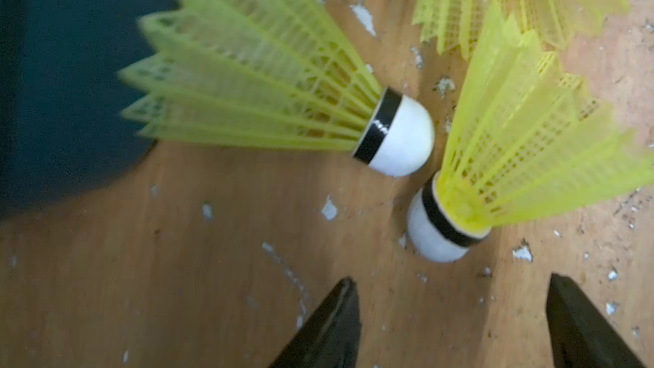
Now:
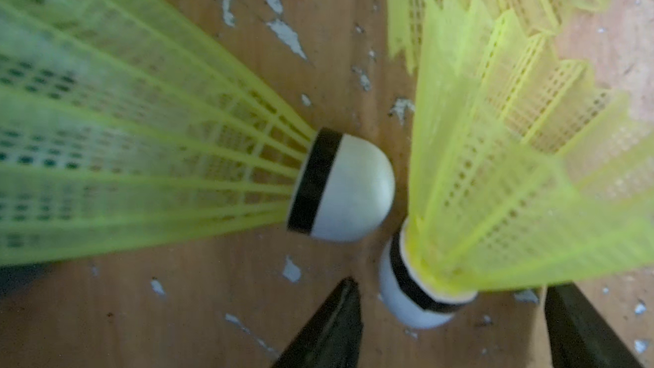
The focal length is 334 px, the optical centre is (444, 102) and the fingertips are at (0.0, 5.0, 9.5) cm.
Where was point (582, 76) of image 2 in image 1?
[579, 87]
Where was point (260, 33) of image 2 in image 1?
[344, 12]
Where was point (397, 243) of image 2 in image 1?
[429, 187]
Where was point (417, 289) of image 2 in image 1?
[443, 220]
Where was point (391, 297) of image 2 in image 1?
[418, 229]
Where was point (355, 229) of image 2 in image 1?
[402, 167]
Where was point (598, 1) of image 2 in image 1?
[593, 27]
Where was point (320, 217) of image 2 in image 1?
[380, 149]
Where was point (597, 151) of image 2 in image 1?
[591, 138]
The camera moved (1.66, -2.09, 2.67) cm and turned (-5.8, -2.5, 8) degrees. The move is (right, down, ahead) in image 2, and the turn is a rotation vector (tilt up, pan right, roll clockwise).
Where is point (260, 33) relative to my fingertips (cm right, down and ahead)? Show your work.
Match in image 1: (344, 12)
Lens distortion: small
Without the rotation = (344, 12) rotated by (5.8, 2.5, -8) degrees = (343, -10)
Parallax in x = 343 − 260 = 83 px
Pixels from centre = 343 − 444 = -101 px
Depth = (focal length × move right − pixels from centre × move ahead) ÷ parallax = (334 × 1.66 − (-101) × 2.67) ÷ 83 = (554.44 − (-269.67)) ÷ 83 = 824.11 ÷ 83 = 9.9 cm
Right of the camera ≈ -5.5 cm
Down from the camera ≈ -1.9 cm
From the fingertips = (right, down, depth) − fingertips = (-5.5, -1.9, 9.9) − (0.0, 5.0, 9.5) = (-5.5, -6.9, 0.4) cm
Between the fingers? no
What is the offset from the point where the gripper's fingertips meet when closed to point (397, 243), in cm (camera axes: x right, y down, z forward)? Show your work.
Match in image 1: (429, 187)
Lens distortion: small
Without the rotation = (429, 187) rotated by (5.8, 2.5, -8) degrees = (453, 152)
Parallax in y = 152 − 243 = -91 px
Pixels from centre = 152 − 102 = 50 px
Depth = (focal length × move down − pixels from centre × move ahead) ÷ parallax = (334 × (-2.09) − 50 × 2.67) ÷ (-91) = (-698.06 − 133.5) ÷ (-91) = -831.56 ÷ (-91) = 9.1 cm
Right of the camera ≈ -1.3 cm
Down from the camera ≈ 3.6 cm
From the fingertips = (right, down, depth) − fingertips = (-1.3, 3.6, 9.1) − (0.0, 5.0, 9.5) = (-1.3, -1.4, -0.4) cm
Between the fingers? maybe
